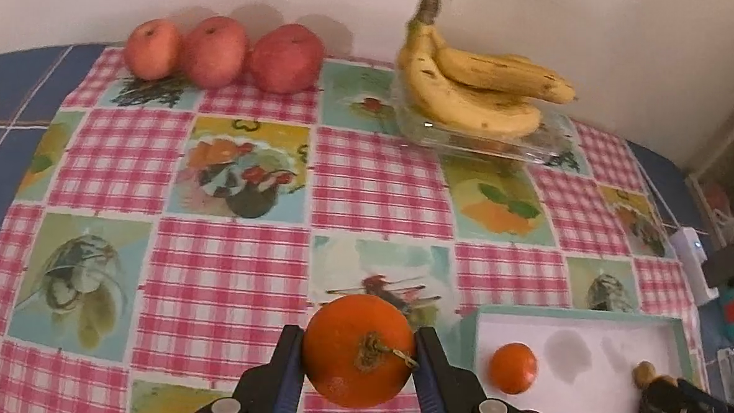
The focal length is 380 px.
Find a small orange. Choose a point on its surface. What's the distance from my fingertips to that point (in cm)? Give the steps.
Where the fingertips would meet: at (353, 334), depth ≈ 13.1 cm
Small orange: at (359, 343), depth ≈ 10.4 cm
Ahead = object depth - fingertip depth = 10.4 - 13.1 = -2.7 cm
Right of the fingertips ≈ 0.2 cm
Down from the fingertips ≈ -0.5 cm
Total distance = sqrt(ahead^2 + right^2 + down^2) = sqrt((-2.7)^2 + 0.2^2 + (-0.5)^2) = 2.8 cm
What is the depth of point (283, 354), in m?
0.10
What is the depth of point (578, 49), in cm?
40.7
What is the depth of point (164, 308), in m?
0.25
